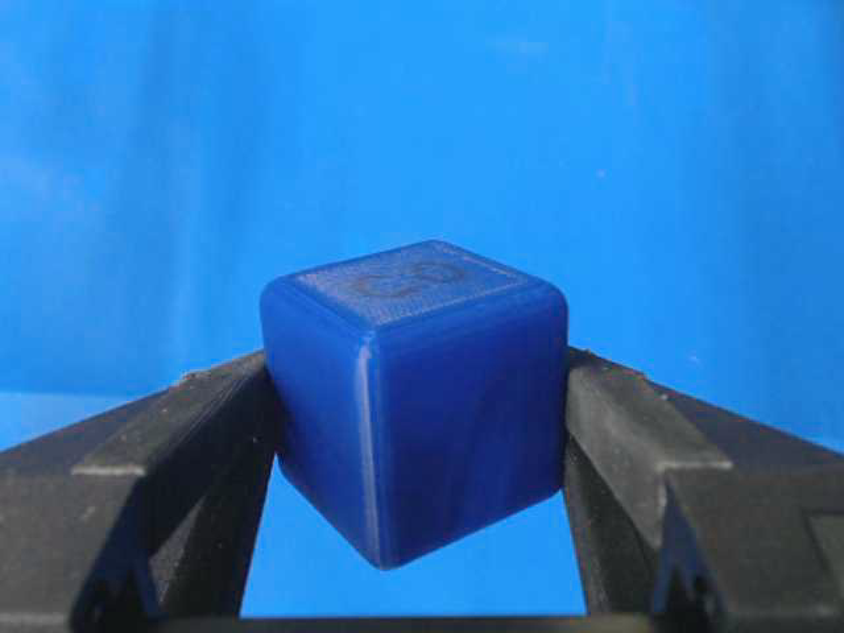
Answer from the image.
Work out how far the block at x=416, y=397 is from the camera's viewpoint. Approximately 11.6 centimeters.
will need to grip the block at x=416, y=397, how wide is it Approximately 4.5 centimeters.
